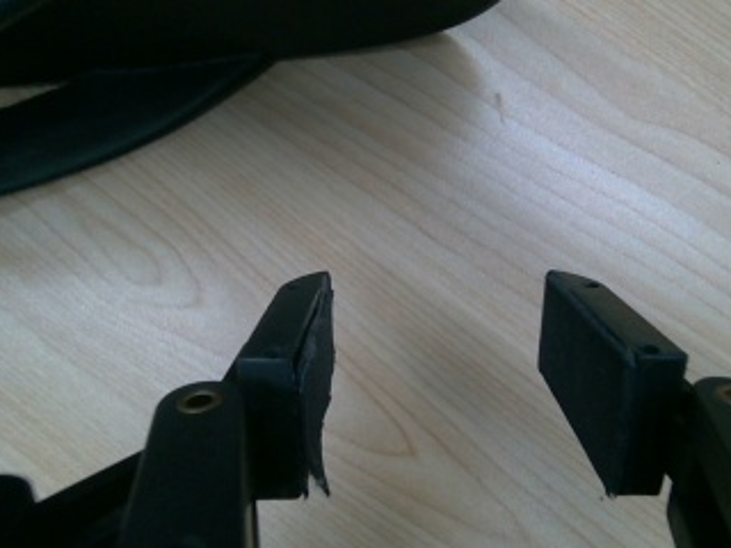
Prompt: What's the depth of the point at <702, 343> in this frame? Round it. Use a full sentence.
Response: The z-distance from the camera to the point at <702, 343> is 6in.

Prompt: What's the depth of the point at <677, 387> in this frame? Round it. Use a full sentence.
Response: The z-distance from the camera to the point at <677, 387> is 3in.

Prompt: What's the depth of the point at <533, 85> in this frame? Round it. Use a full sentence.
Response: The z-distance from the camera to the point at <533, 85> is 6in.

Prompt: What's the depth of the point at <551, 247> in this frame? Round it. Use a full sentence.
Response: The z-distance from the camera to the point at <551, 247> is 6in.

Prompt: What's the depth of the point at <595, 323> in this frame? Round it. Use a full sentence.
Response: The z-distance from the camera to the point at <595, 323> is 3in.

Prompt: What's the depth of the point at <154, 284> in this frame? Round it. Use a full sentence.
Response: The z-distance from the camera to the point at <154, 284> is 6in.

